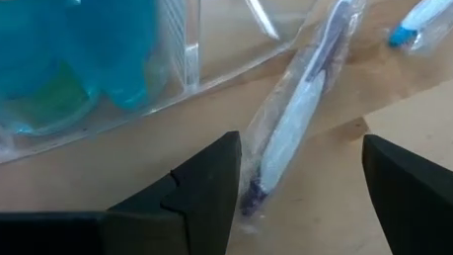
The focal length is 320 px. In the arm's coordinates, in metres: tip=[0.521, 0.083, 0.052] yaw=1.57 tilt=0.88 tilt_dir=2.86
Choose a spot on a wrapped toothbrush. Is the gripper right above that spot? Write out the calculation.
Wrapped toothbrush: pixel (309, 88)
Going straight down, the gripper lands at: (278, 165)
Offset right in the image ≈ 0.015 m
Offset up in the image ≈ 0.037 m
Image right, in the arm's axes = (cos(yaw), sin(yaw)) = (cos(1.57), sin(1.57)) = (0.001, 1.000)
Image up, in the arm's axes = (-sin(yaw), cos(yaw)) = (-1.000, 0.001)
Move = offset right × image right + offset up × image up = 0.015 × (0.001, 1.000) + 0.037 × (-1.000, 0.001) = (-0.037, 0.015) m
Target = tip + move = (0.521, 0.083) + (-0.037, 0.015) = (0.484, 0.098) m
Distance to move = √((-0.037)² + 0.015²) = 0.040 m
Lined up (within 0.02 m)? 0.040 ≥ 0.02, so no
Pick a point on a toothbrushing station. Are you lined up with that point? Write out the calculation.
Toothbrushing station: pixel (183, 28)
Going straight down, the gripper lands at: (278, 165)
Offset right in the image ≈ -0.046 m
Offset up in the image ≈ 0.062 m
Image right, in the arm's axes = (cos(yaw), sin(yaw)) = (cos(1.57), sin(1.57)) = (0.001, 1.000)
Image up, in the arm's axes = (-sin(yaw), cos(yaw)) = (-1.000, 0.001)
Move = offset right × image right + offset up × image up = -0.046 × (0.001, 1.000) + 0.062 × (-1.000, 0.001) = (-0.062, -0.046) m
Target = tip + move = (0.521, 0.083) + (-0.062, -0.046) = (0.459, 0.037) m
Distance to move = √((-0.062)² + (-0.046)²) = 0.077 m
Lined up (within 0.02 m)? 0.077 ≥ 0.02, so no
